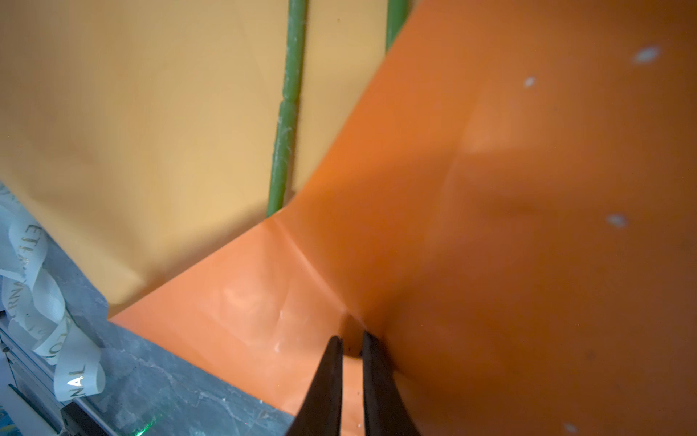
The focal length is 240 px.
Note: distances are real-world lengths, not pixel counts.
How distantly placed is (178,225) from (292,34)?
0.099m

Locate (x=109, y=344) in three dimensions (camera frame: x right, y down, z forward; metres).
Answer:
(-0.202, 0.105, 0.204)

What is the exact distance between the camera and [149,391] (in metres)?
0.192

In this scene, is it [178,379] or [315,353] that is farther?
[178,379]

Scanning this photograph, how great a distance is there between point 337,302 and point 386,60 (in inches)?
3.14

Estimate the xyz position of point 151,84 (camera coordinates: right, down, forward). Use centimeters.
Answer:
(-8.7, -5.1, 10.6)

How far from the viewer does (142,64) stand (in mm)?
106

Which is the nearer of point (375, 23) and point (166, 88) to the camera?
point (375, 23)

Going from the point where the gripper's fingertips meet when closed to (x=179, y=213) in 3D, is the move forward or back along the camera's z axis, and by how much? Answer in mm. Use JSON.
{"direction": "forward", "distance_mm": 23}

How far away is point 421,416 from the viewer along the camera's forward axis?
90 millimetres

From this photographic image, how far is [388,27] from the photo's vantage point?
0.067m

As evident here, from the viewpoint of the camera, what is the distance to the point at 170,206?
119mm

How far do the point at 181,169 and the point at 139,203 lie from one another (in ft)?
0.134

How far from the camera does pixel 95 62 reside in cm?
11.8

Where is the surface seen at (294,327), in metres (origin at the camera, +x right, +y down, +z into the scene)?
(-0.025, 0.047, 0.106)

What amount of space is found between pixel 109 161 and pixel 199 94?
0.078 meters

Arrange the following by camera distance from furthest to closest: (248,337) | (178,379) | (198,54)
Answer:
(178,379), (248,337), (198,54)

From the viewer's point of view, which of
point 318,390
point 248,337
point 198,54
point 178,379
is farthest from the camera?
point 178,379

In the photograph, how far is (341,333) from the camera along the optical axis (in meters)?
0.098

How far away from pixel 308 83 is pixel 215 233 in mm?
75

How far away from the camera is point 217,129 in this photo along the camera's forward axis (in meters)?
0.098

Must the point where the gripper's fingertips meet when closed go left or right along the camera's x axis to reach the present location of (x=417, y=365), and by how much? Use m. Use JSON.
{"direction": "right", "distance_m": 0.024}

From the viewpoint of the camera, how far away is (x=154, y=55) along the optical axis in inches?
4.03

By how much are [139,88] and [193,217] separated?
59 mm

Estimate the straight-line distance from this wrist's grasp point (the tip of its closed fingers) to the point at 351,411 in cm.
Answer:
2.9

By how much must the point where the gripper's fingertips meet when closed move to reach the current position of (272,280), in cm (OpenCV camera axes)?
(-3.3, -2.2, 1.0)

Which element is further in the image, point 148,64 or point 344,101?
point 148,64
